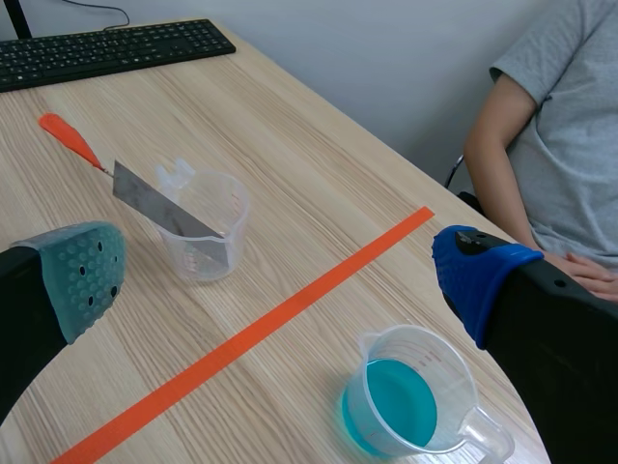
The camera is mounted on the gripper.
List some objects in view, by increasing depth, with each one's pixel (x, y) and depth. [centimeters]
- clear plastic measuring cup: [459, 419], 28.5 cm
- orange tape strip: [96, 446], 28.9 cm
- orange handled metal spatula: [131, 189], 32.0 cm
- clear plastic measuring cup: [219, 200], 40.2 cm
- black keyboard: [24, 64], 56.0 cm

